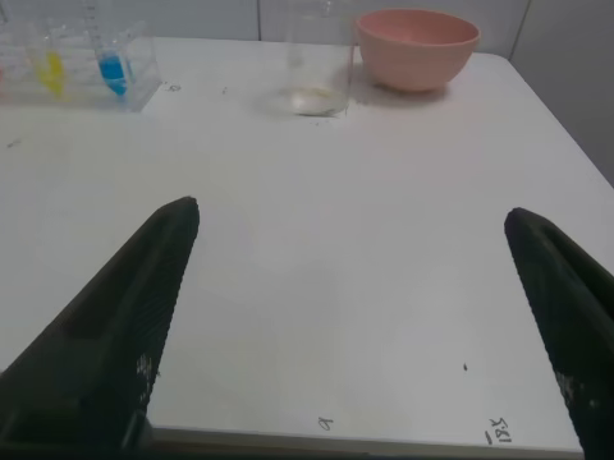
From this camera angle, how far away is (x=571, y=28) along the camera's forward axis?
626 mm

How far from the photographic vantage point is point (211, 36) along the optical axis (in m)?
0.66

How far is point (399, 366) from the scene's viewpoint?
0.24 metres

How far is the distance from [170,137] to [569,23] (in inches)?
24.21

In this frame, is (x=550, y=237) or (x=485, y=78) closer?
(x=550, y=237)

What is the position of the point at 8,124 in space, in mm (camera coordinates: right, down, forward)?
(-319, -113, 449)

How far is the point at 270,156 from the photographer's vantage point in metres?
0.41

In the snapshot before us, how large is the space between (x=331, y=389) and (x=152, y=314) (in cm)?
16.3

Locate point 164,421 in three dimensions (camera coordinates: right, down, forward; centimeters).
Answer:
(-7.4, 9.9, 21.5)

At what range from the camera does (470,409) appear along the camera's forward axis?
8.73 inches

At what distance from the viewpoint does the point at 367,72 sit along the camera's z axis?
57.2 cm

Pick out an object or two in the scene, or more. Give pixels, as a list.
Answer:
- beaker (320, 67)

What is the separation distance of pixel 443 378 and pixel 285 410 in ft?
0.30

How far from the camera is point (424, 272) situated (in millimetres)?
298

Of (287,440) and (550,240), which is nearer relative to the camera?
(550,240)

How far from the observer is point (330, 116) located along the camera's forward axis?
18.70 inches

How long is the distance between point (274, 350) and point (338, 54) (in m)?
0.33

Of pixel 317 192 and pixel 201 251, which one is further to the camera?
pixel 317 192
